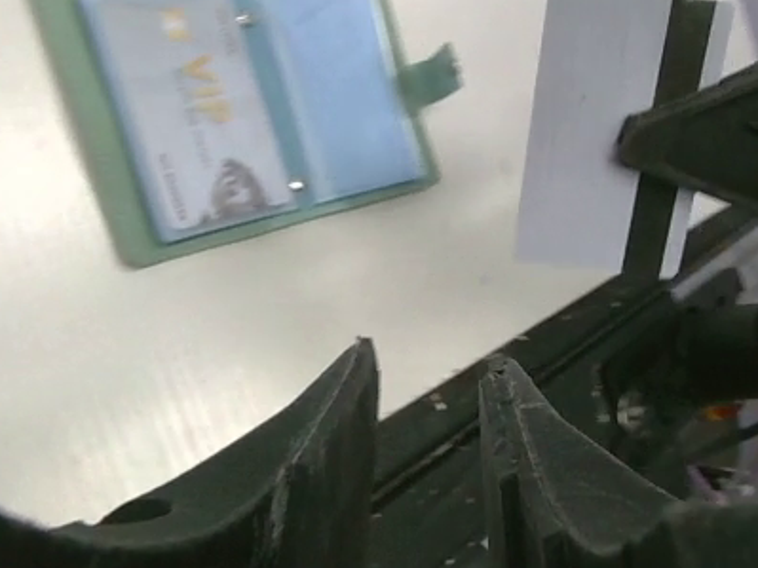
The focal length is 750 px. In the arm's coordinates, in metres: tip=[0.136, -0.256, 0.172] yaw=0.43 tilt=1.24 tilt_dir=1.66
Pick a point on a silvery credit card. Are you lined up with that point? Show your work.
Silvery credit card: pixel (168, 44)
Going straight down, the gripper lands at: (132, 410)
Error right in the image ≈ -0.006 m (measured in the arm's xy plane; from this camera angle, the point appears right of the landing spot)
Error up in the image ≈ 0.134 m
Image right, in the arm's axes = (cos(yaw), sin(yaw)) = (cos(0.43), sin(0.43)) = (0.909, 0.417)
Image up, in the arm's axes = (-sin(yaw), cos(yaw)) = (-0.417, 0.909)
Move = error right × image right + error up × image up = -0.006 × (0.909, 0.417) + 0.134 × (-0.417, 0.909) = (-0.061, 0.119) m
New position = tip + move = (0.136, -0.256) + (-0.061, 0.119) = (0.075, -0.137) m
Distance to move = √((-0.061)² + 0.119²) = 0.134 m
Lined up (within 0.02 m)? 0.134 ≥ 0.02, so no
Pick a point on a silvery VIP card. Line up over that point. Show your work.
Silvery VIP card: pixel (620, 46)
Going straight down, the gripper lands at: (132, 410)
Error right in the image ≈ 0.067 m
Error up in the image ≈ 0.099 m
Image right, in the arm's axes = (cos(yaw), sin(yaw)) = (cos(0.43), sin(0.43)) = (0.909, 0.417)
Image up, in the arm's axes = (-sin(yaw), cos(yaw)) = (-0.417, 0.909)
Move = error right × image right + error up × image up = 0.067 × (0.909, 0.417) + 0.099 × (-0.417, 0.909) = (0.020, 0.118) m
New position = tip + move = (0.136, -0.256) + (0.020, 0.118) = (0.156, -0.138) m
Distance to move = √(0.020² + 0.118²) = 0.120 m
Lined up already (within 0.02 m)? 0.120 ≥ 0.02, so no
